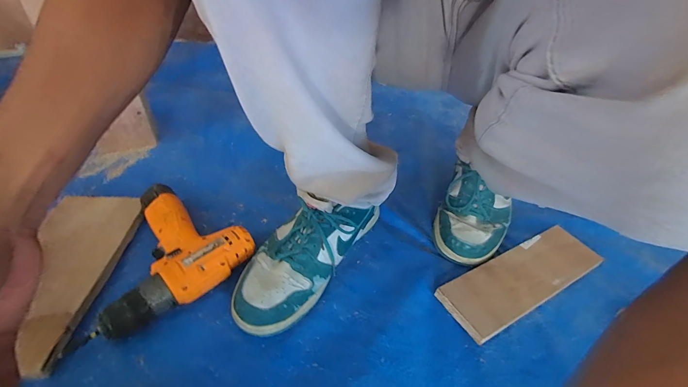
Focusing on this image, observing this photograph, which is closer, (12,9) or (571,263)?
(571,263)

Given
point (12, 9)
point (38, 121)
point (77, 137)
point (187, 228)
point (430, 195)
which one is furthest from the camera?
point (12, 9)

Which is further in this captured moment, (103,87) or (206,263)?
(206,263)

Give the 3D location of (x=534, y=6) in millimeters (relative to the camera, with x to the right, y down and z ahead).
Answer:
(95, -94, 159)

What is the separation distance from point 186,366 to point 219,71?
641 millimetres

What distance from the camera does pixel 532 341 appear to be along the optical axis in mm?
389

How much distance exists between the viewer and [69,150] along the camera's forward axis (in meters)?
0.240

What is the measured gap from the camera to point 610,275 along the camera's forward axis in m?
0.460

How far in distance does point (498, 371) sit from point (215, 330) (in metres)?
0.332

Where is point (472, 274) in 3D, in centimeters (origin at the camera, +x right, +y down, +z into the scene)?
(17.5, 11.0, 43.5)

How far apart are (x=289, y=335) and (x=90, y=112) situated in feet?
0.982

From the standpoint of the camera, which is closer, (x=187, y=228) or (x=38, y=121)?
(x=38, y=121)

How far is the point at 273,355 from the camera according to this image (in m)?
0.365

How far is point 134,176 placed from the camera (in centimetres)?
57.8

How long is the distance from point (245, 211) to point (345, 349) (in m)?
0.272

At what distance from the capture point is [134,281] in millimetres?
433

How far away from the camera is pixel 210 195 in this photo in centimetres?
55.1

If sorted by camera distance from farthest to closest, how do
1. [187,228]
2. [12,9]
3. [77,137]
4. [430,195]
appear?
[12,9], [430,195], [187,228], [77,137]

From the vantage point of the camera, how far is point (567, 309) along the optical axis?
0.422 metres

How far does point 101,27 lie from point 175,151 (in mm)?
440

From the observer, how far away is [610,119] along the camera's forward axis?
0.110 m

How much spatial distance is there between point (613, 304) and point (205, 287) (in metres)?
0.533

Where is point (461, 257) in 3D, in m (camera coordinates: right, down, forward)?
(0.168, 0.091, 0.456)
